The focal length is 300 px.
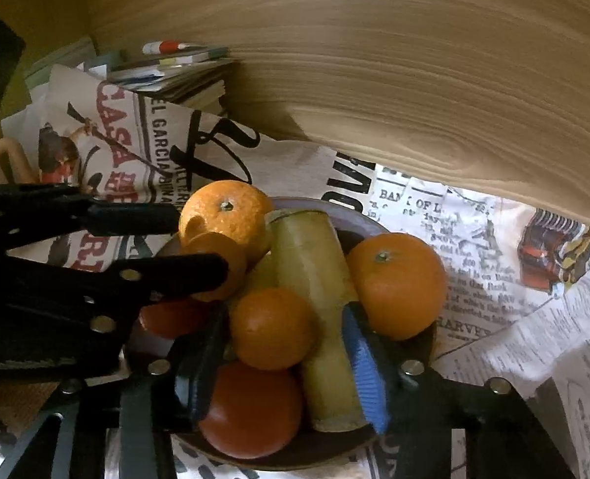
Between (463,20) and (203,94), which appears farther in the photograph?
(203,94)

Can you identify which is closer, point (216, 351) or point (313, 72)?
point (216, 351)

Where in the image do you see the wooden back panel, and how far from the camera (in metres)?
(440, 83), 0.208 metres

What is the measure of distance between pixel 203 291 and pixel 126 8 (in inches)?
15.87

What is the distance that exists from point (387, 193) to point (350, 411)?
0.718 feet

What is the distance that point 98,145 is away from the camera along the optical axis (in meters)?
0.260

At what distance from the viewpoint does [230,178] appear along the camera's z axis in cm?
29.5

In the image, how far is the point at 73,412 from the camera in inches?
2.16

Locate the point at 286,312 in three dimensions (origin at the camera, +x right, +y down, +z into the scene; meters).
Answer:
(-0.003, 0.029, 0.119)

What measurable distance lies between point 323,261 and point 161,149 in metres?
0.191

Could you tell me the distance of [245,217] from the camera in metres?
0.180

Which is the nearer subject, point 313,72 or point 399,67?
point 399,67

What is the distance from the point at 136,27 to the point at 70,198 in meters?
0.317

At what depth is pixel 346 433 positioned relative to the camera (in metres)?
0.123

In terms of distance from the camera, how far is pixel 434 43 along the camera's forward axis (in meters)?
0.187

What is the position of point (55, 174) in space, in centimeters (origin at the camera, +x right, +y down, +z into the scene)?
(-27.6, -7.5, 26.6)

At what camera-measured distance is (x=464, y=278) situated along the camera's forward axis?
21.9cm

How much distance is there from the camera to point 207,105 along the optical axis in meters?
0.285
